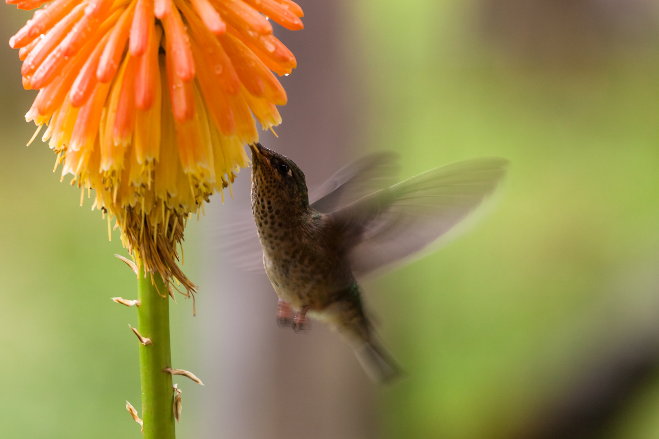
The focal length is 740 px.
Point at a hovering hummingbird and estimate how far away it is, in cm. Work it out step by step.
Position in the image: (352, 233)
Edges: (269, 279), (502, 159)
Apparent size = √((502 - 269)² + (279 - 159)²) = 262 px
True size ≈ 7.6 cm
Depth = focal length × true size / apparent size = 740 × 7.6 / 262 = 21.5 cm
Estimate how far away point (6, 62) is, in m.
0.320
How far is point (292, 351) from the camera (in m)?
0.298
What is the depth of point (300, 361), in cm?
29.8
